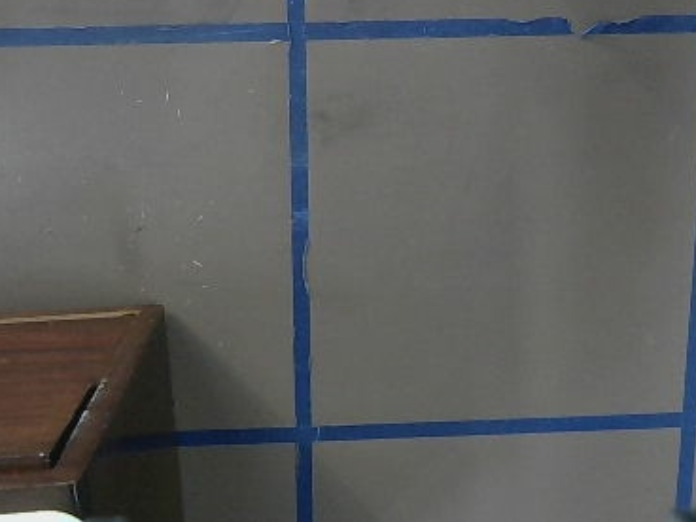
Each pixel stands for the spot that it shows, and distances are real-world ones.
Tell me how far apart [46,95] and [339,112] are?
0.161 metres

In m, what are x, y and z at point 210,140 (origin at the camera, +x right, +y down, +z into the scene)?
(-0.077, -0.067, 0.486)

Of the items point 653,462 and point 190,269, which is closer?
point 190,269

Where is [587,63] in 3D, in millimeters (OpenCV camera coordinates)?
(134, -111, 490)

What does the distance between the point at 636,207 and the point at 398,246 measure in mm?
140

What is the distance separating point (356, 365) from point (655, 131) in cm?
21.9

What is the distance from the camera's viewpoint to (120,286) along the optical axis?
50.3 cm

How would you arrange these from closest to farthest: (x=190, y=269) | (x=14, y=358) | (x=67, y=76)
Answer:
(x=14, y=358)
(x=67, y=76)
(x=190, y=269)

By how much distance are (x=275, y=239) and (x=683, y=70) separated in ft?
0.818

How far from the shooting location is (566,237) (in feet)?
1.687

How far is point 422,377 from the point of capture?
20.84 inches

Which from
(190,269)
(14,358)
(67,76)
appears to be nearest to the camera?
(14,358)

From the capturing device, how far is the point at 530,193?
0.506 metres

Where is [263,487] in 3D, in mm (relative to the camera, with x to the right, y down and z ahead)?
(-51, 137, 539)

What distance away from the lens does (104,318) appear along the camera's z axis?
49.0 centimetres

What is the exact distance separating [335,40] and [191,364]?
0.671 feet

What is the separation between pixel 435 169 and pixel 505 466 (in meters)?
0.190

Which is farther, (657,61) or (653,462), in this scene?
(653,462)

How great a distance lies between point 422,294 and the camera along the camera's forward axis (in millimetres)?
517

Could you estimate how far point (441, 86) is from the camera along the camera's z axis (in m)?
0.488

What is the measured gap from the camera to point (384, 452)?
1.770 feet

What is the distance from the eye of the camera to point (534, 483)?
551mm
